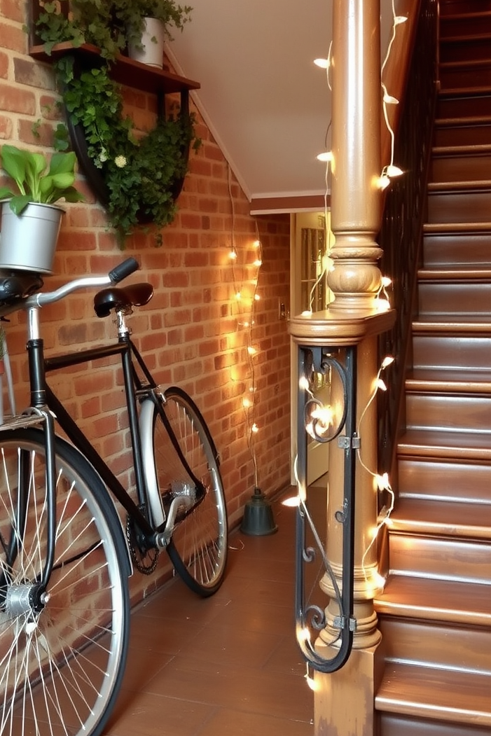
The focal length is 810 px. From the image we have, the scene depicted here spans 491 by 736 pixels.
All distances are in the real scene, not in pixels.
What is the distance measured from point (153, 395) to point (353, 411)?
4.02 feet

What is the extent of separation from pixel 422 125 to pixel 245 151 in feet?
3.27

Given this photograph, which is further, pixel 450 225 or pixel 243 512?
pixel 243 512

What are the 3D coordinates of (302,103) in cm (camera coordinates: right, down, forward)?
(23, -106, 328)

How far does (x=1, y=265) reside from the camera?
208cm

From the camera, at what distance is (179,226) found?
3200 millimetres

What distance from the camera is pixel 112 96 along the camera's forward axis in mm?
2371

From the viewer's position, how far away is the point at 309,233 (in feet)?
16.1

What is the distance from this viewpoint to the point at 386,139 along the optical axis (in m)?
1.74

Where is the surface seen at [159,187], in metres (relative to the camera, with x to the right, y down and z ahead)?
(-0.29, -0.60, 2.69)

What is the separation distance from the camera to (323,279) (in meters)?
5.11

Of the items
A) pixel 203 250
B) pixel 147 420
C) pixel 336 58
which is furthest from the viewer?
pixel 203 250

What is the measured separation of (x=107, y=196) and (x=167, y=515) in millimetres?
1045

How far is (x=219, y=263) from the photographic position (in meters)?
3.59

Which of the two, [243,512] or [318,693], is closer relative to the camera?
[318,693]

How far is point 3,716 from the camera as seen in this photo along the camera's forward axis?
196 centimetres

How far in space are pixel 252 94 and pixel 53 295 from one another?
65.0 inches

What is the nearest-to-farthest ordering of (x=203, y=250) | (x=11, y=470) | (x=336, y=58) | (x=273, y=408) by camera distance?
(x=336, y=58)
(x=11, y=470)
(x=203, y=250)
(x=273, y=408)

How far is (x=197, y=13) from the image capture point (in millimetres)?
2926

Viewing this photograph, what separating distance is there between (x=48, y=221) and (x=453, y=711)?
1.49 meters

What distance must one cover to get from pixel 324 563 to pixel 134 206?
1.44 metres

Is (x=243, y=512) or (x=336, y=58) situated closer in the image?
(x=336, y=58)

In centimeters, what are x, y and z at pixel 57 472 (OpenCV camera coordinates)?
(-49, 27, 208)
